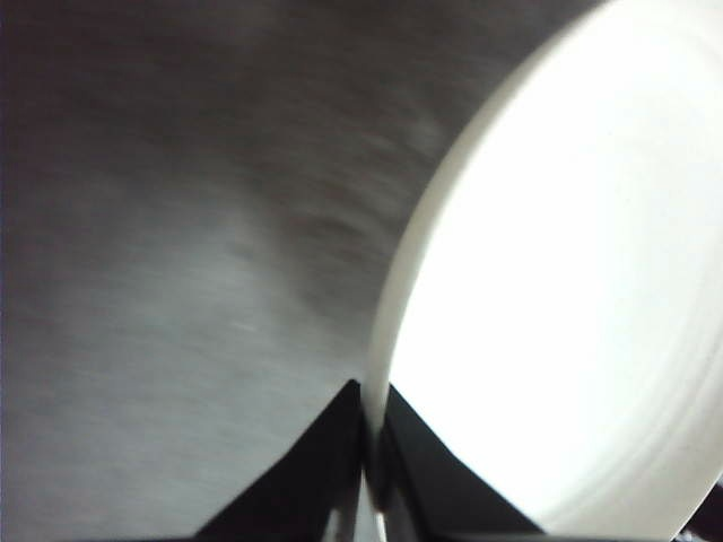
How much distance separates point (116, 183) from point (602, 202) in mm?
136

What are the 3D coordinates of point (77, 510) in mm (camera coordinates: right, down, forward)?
(-93, 76, 164)

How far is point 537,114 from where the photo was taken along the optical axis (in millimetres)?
114

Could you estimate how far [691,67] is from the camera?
5.21 inches

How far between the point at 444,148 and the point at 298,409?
0.400 ft

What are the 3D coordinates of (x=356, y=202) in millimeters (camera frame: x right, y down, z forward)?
(-5, -26, 194)

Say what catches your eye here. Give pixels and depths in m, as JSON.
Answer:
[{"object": "white plate", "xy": [565, 294], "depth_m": 0.152}]

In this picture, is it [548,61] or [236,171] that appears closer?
[548,61]

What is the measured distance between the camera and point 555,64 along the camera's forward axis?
10.7 cm

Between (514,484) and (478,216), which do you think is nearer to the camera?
(478,216)

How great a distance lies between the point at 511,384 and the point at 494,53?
0.455 ft

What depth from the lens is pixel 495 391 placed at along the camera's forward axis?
0.487 feet

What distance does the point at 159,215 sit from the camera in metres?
0.154

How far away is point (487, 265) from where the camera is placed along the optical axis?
127 millimetres

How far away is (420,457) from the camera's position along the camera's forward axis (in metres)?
0.085

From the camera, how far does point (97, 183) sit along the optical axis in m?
0.142

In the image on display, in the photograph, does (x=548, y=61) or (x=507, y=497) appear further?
(x=507, y=497)

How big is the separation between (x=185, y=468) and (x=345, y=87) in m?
0.145
